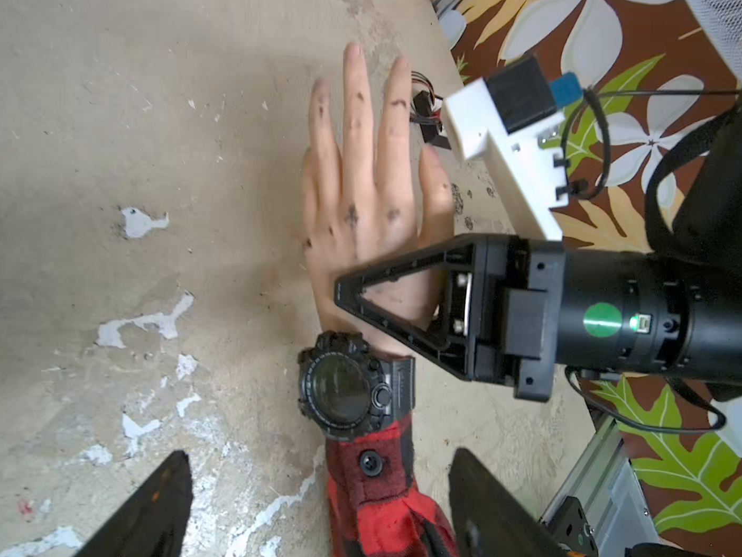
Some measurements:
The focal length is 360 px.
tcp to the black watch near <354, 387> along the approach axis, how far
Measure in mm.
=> 89 mm
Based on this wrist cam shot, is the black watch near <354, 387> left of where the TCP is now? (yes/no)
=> no
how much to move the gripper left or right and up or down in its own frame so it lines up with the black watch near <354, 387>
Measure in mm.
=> right by 17 mm, down by 59 mm
